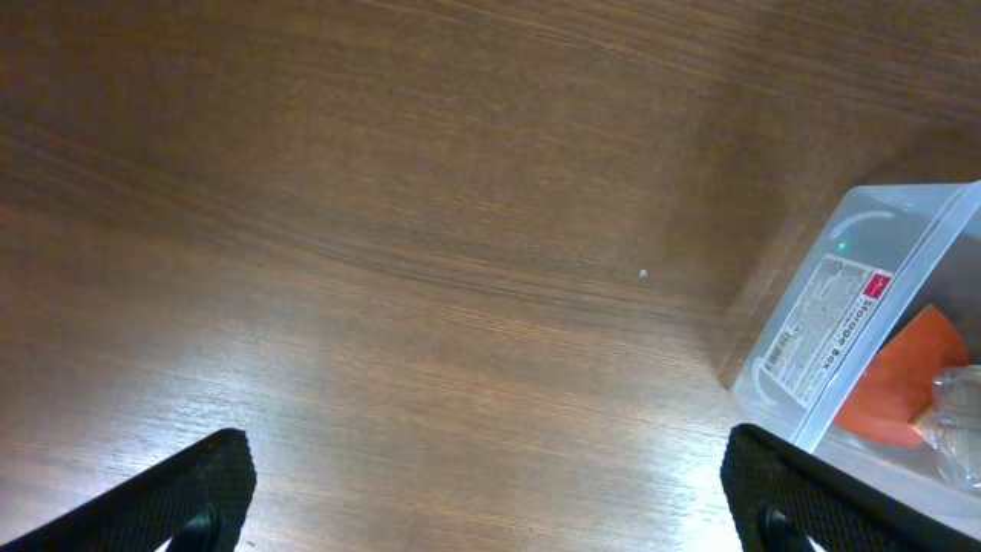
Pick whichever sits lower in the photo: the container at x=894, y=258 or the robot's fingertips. The robot's fingertips.
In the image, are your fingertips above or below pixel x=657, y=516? Above.
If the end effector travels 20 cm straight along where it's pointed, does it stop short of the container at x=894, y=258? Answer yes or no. No.
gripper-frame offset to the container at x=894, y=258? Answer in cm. right by 20.1, then down by 2.7, then forward by 15.4
